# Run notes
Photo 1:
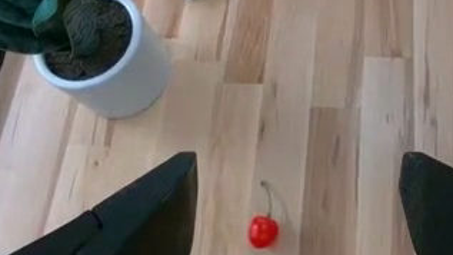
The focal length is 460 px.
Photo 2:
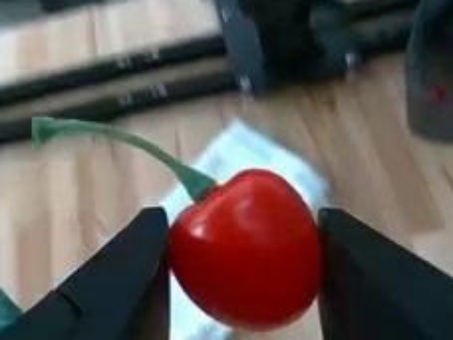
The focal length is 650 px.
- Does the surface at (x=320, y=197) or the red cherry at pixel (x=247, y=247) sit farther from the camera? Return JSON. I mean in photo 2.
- {"value": "surface at (x=320, y=197)"}
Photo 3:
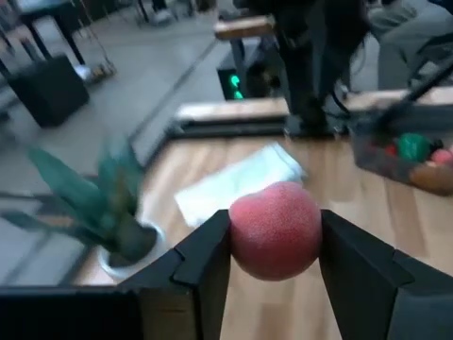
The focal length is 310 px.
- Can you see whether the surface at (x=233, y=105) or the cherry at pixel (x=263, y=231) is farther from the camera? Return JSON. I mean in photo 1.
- {"value": "surface at (x=233, y=105)"}
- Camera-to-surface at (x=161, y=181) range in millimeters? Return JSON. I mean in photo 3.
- {"value_mm": 689}
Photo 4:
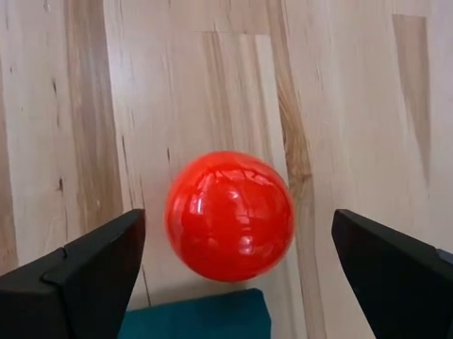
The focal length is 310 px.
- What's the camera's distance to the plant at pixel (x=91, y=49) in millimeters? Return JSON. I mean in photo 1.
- {"value_mm": 379}
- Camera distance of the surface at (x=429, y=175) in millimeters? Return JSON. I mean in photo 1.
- {"value_mm": 91}
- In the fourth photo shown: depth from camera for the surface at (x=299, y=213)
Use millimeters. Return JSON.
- {"value_mm": 185}
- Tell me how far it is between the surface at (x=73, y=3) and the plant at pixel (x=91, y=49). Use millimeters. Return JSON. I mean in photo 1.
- {"value_mm": 80}
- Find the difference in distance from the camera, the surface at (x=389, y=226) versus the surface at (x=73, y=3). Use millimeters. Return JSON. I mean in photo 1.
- {"value_mm": 58}
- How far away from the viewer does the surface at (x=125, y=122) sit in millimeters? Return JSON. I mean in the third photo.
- {"value_mm": 3244}
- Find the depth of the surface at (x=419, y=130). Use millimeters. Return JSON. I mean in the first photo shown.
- {"value_mm": 377}
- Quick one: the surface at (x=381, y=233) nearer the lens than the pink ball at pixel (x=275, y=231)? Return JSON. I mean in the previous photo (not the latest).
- {"value": false}
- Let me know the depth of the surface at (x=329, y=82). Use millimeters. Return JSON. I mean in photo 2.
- {"value_mm": 665}
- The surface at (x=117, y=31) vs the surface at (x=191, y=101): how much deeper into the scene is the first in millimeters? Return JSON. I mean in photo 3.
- {"value_mm": 3127}
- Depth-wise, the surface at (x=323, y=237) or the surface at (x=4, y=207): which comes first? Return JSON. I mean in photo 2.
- {"value": "surface at (x=323, y=237)"}
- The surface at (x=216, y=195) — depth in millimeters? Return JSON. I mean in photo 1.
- {"value_mm": 401}
